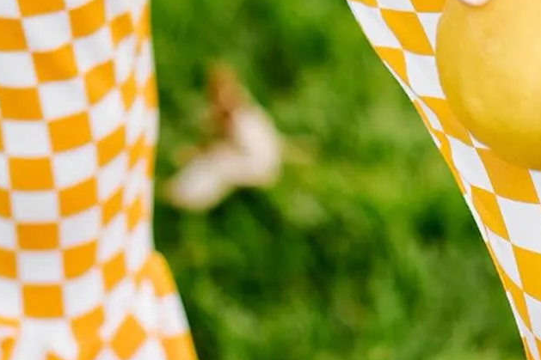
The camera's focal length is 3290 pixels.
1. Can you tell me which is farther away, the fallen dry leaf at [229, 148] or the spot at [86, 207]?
the fallen dry leaf at [229, 148]
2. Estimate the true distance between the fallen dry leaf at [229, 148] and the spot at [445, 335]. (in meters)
0.20 m
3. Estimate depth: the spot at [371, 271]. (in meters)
1.75 m
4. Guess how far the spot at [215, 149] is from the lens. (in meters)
1.84 m
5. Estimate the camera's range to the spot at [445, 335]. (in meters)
1.70 m
